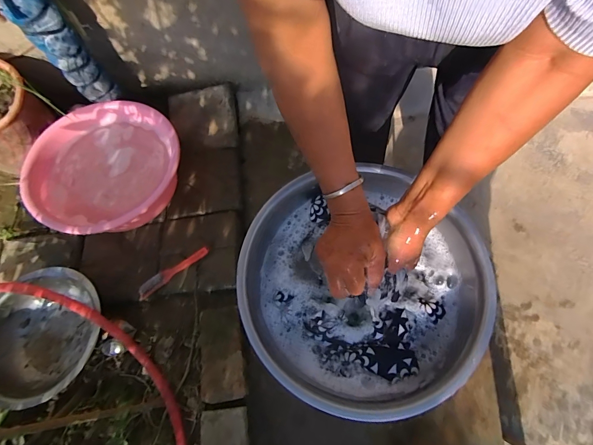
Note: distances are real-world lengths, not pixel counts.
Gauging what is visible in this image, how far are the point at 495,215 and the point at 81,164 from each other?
1.325m

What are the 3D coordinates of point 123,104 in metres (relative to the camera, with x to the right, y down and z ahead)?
(-0.554, -0.382, 1.083)

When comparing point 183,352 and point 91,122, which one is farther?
point 91,122

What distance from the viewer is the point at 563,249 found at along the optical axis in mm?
1003

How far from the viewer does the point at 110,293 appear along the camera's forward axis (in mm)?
1016

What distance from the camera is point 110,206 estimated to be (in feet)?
3.225

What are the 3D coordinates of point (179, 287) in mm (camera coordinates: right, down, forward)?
(-341, 190, 997)

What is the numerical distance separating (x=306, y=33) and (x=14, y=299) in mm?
1106

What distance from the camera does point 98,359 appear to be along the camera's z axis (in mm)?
954

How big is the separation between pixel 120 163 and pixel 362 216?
2.980ft

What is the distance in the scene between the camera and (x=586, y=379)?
0.867 m

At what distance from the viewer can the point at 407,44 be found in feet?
1.471

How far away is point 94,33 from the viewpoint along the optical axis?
0.972 metres

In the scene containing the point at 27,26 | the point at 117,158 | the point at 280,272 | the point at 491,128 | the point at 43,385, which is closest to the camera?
the point at 491,128

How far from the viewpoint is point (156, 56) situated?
43.05 inches

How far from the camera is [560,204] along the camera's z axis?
41.37 inches

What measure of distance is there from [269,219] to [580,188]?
1.104 meters

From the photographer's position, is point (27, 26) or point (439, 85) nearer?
point (439, 85)

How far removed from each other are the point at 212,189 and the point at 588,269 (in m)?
1.180

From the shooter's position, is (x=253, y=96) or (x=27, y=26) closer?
(x=27, y=26)

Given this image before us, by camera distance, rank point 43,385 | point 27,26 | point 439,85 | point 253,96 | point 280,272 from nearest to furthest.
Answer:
point 280,272 → point 439,85 → point 27,26 → point 43,385 → point 253,96

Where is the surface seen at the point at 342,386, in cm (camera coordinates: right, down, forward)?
(6.5, 22.9, 47.4)

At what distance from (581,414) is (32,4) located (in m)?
1.674
